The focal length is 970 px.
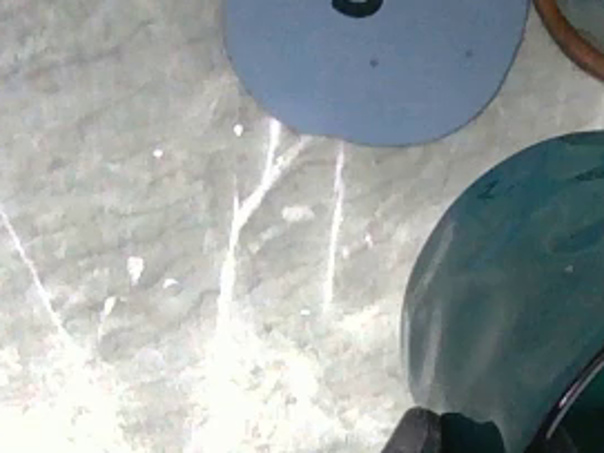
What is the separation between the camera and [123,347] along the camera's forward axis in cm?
29.9

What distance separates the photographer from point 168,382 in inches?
11.92

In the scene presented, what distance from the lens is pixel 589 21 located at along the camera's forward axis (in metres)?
0.268

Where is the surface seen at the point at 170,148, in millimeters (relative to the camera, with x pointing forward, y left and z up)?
(292, 35, 21)

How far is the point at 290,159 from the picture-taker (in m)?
0.297

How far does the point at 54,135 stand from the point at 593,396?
17.1cm

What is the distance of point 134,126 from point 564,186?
16.2 cm

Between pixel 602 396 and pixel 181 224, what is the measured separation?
14.9 cm

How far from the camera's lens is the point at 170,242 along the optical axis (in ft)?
0.970

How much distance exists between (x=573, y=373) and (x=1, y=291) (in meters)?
0.215

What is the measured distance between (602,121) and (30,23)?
0.553ft

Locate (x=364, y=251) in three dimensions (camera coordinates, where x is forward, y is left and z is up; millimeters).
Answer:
(304, -20, -8)

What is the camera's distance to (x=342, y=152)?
29.8 centimetres

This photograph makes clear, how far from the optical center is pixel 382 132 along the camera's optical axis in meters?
0.297

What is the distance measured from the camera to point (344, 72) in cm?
29.2

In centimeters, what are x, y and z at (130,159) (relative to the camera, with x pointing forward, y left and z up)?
(29.1, 4.5, 1.8)

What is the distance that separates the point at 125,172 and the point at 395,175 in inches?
3.03

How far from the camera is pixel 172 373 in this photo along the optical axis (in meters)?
0.302
